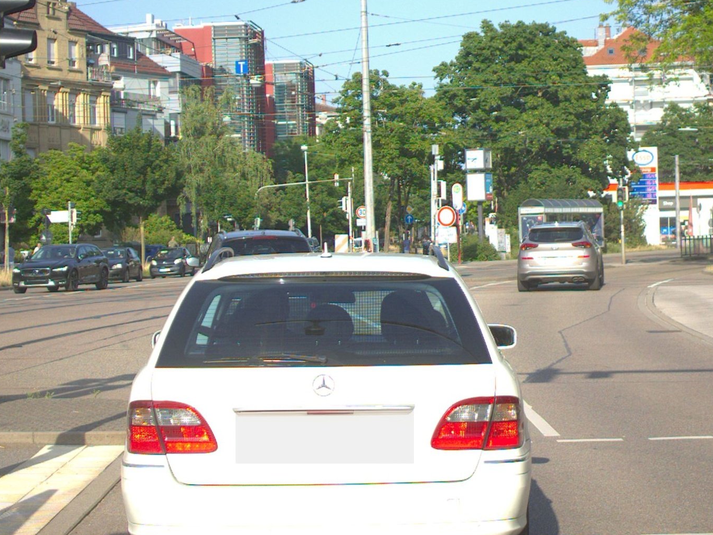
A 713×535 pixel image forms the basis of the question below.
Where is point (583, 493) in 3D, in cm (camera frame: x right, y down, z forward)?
(137, 135, 1082)

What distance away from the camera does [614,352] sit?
74.0 ft

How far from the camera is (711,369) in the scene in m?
19.4

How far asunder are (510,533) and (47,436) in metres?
6.91

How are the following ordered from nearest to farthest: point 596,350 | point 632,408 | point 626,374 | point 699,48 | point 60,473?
point 60,473 → point 632,408 → point 626,374 → point 596,350 → point 699,48

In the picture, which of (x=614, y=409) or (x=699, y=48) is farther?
(x=699, y=48)

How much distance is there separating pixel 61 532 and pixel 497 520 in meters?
3.53

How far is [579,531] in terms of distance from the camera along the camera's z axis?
9456mm

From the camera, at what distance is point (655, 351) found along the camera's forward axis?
2221cm

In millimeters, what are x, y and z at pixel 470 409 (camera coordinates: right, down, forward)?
(439, 544, 6931)

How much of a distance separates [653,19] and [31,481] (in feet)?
169

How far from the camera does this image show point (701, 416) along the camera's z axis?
14.8 metres

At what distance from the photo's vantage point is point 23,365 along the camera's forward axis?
2165 centimetres

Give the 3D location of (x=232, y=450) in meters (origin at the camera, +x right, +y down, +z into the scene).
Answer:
(-0.47, 0.69, 6.90)

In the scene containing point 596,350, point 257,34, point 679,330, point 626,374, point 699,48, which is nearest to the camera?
point 626,374

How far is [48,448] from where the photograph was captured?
13127mm

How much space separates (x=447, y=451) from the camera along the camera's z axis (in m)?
6.89

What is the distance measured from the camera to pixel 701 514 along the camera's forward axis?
9961 mm

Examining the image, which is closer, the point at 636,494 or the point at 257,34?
the point at 636,494

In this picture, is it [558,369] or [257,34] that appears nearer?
[558,369]

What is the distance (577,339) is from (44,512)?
51.4ft

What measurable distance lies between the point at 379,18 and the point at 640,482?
2457 inches

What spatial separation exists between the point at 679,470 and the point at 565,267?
2941 centimetres
